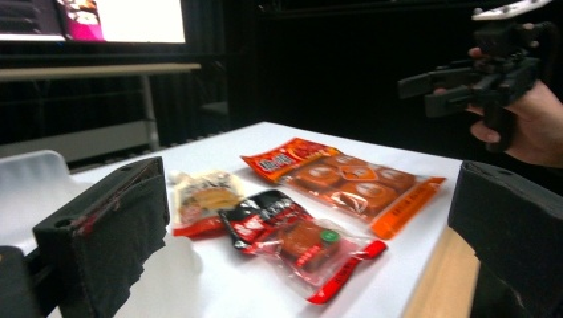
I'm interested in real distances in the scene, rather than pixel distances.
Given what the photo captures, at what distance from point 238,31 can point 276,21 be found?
0.218 meters

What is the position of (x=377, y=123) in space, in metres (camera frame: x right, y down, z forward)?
(0.414, -0.154, 1.241)

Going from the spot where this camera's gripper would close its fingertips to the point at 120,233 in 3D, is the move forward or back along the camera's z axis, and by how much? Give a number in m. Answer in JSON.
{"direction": "back", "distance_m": 0.045}

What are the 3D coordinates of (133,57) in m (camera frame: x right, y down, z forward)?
(-0.609, -0.420, 1.178)

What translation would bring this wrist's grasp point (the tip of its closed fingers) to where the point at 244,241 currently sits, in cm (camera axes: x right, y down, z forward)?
(-4.6, 7.4, 17.2)

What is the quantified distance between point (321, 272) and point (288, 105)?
4.483 feet

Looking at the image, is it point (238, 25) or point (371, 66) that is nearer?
point (371, 66)

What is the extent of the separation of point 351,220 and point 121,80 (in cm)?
205.5

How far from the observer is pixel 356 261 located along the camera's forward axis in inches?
10.05

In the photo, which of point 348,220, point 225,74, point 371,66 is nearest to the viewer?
point 348,220

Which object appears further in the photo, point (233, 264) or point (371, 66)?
point (371, 66)

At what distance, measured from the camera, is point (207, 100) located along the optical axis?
265.8cm

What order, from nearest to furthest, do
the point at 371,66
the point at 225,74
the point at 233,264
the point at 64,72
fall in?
the point at 233,264, the point at 64,72, the point at 371,66, the point at 225,74

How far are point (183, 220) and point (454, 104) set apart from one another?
0.314 metres

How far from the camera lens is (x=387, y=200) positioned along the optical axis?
0.354m

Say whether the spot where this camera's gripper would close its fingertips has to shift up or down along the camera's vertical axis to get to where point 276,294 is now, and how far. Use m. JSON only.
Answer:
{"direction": "down", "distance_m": 0.106}

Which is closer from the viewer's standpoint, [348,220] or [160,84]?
[348,220]

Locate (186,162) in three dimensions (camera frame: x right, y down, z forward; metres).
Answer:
(-0.172, 0.005, 0.523)

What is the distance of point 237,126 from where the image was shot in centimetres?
172.0

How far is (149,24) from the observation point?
164.4 centimetres

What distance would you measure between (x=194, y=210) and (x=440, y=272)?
274 millimetres

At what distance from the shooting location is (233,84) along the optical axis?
162.9 centimetres

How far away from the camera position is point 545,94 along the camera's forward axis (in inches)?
11.93

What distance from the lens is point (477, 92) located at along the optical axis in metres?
0.286

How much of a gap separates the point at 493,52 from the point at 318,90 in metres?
1.117

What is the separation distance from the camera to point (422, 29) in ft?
3.450

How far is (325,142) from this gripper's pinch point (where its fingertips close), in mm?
541
